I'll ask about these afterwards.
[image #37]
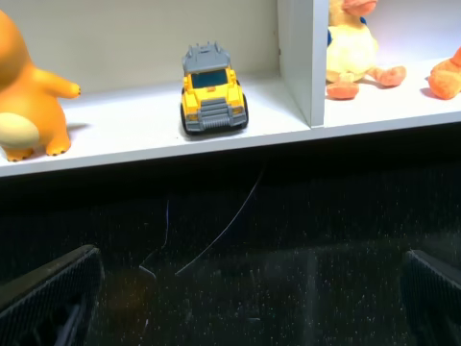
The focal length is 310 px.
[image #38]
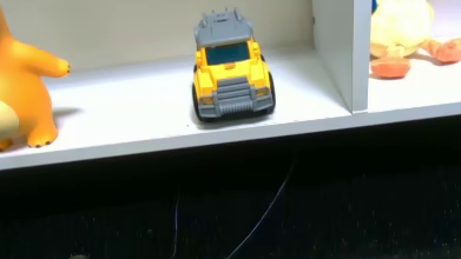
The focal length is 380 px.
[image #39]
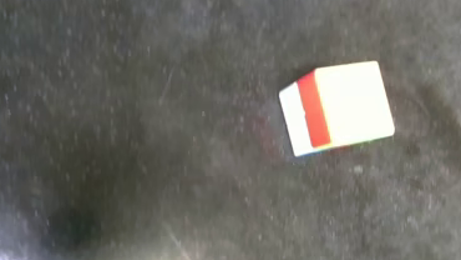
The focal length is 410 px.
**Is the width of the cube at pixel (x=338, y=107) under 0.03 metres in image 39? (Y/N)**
N

